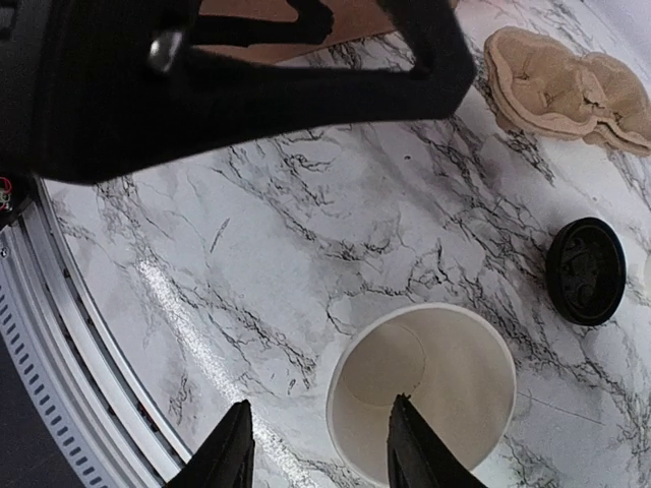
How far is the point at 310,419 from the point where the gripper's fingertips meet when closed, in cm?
16.0

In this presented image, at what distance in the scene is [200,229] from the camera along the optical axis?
0.26m

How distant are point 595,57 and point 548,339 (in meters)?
0.27

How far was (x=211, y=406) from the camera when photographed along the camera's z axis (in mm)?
234

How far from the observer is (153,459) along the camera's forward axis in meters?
0.23

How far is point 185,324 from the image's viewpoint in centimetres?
24.6

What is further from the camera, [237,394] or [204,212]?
[204,212]

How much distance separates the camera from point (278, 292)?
251mm

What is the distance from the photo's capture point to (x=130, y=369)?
240mm

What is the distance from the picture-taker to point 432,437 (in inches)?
2.77

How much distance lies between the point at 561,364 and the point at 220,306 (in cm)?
28.9

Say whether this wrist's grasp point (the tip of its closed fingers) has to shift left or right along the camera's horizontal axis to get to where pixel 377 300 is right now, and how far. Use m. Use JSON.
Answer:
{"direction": "right", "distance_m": 0.043}

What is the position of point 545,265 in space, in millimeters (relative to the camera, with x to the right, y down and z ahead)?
(188, 20, 246)

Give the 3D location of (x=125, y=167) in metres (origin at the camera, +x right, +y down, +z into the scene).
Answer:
(-0.025, -0.010, 0.041)

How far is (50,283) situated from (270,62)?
28.1 centimetres

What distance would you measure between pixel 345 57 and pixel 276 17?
8.2cm

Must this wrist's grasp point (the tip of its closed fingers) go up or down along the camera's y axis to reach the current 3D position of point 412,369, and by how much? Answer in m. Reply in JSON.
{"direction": "down", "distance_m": 0.040}

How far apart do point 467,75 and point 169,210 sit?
0.25m

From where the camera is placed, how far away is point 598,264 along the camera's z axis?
241 millimetres

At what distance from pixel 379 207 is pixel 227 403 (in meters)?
0.19

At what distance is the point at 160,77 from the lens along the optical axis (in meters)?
0.04

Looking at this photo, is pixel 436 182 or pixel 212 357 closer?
pixel 212 357

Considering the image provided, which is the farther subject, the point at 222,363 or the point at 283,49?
the point at 283,49

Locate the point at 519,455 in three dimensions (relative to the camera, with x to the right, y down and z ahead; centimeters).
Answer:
(17.2, 18.2, 22.5)

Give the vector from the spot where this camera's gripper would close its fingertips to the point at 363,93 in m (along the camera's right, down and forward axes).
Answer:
(0.007, -0.078, -0.036)
